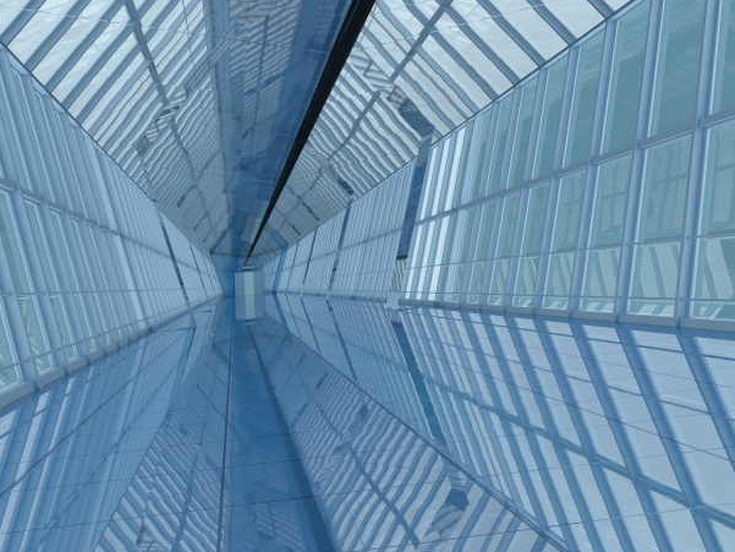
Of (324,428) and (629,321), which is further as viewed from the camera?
(629,321)

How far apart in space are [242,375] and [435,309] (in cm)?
1396

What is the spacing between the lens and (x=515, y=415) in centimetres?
648

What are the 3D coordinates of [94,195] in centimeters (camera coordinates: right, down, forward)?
(-592, -172, 2334)

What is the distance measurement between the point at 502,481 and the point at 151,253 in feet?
72.5

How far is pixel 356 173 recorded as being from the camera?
35190mm

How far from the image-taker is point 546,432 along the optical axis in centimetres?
576

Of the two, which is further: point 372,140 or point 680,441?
point 372,140

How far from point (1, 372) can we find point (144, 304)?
7030 millimetres

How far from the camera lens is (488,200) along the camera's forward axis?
2339 cm

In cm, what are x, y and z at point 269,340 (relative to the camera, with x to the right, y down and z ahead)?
(-150, 90, 1721)

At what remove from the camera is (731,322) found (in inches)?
436

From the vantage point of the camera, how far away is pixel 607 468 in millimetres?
4696

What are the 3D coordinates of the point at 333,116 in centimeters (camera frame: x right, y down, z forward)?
(-64, -280, 1922)

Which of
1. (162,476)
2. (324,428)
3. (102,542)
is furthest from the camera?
(324,428)

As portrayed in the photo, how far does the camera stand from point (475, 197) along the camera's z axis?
40.1 meters

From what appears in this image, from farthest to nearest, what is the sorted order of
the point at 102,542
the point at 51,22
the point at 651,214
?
the point at 651,214, the point at 51,22, the point at 102,542

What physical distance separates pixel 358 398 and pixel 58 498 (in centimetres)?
319

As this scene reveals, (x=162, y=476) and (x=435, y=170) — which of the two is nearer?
(x=162, y=476)

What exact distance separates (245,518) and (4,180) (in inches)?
374

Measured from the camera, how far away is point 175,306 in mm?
26015

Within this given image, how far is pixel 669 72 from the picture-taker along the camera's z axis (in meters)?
34.9

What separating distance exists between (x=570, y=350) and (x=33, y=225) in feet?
52.4
